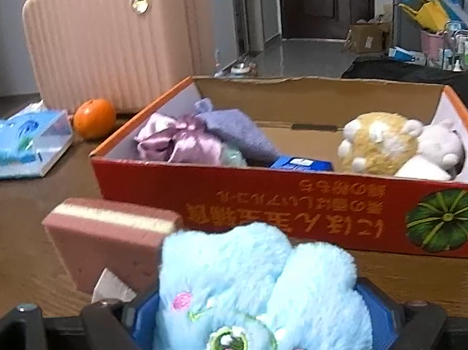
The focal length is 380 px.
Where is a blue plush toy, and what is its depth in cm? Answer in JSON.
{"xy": [253, 311], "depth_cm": 10.8}
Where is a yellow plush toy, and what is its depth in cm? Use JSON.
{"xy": [380, 140], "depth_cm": 26.6}
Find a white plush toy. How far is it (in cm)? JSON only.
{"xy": [440, 152], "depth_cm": 31.1}
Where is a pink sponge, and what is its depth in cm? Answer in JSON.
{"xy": [94, 235], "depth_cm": 21.7}
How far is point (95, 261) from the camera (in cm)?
23.2
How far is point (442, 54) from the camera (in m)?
2.027
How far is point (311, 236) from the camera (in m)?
0.287
